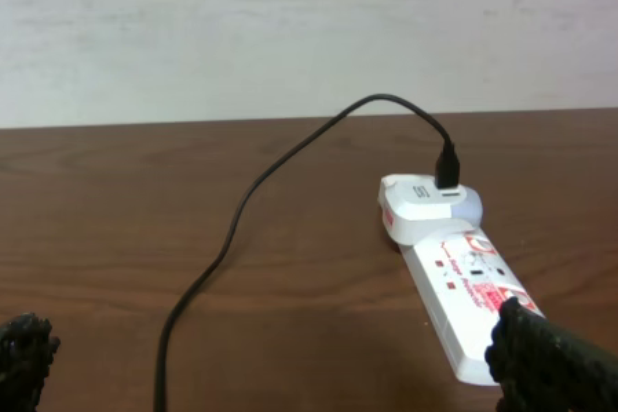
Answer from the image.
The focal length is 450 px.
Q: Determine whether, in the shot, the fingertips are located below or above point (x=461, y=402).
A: Above.
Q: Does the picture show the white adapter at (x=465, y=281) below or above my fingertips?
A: Above.
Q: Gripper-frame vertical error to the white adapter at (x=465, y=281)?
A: 111 millimeters down.
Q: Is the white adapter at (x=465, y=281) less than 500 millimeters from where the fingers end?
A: Yes.
